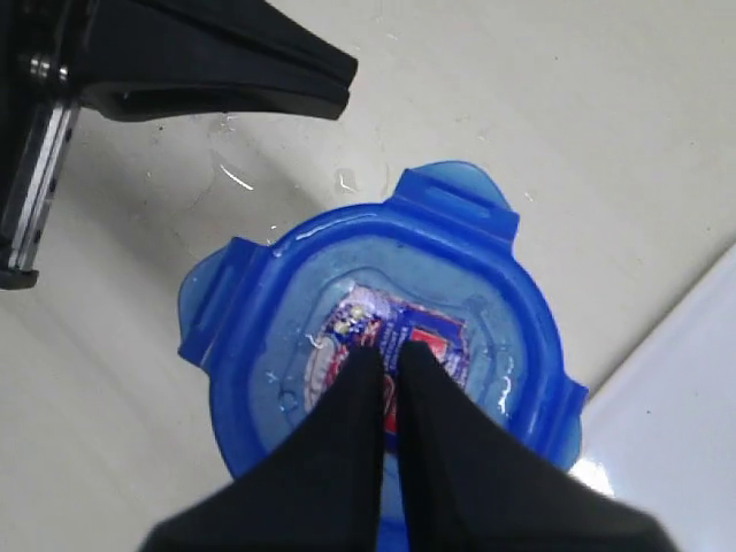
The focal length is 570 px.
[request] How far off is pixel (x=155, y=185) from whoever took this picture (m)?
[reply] The depth is 0.328 metres.
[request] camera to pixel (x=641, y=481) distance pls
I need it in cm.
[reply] About 30.3 centimetres.
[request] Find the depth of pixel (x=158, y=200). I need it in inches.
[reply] It's 12.9 inches away.
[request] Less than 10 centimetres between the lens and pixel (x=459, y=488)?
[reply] yes
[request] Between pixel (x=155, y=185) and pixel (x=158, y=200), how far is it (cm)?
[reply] It's about 0.9 centimetres.
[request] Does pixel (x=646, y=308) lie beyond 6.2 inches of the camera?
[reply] yes
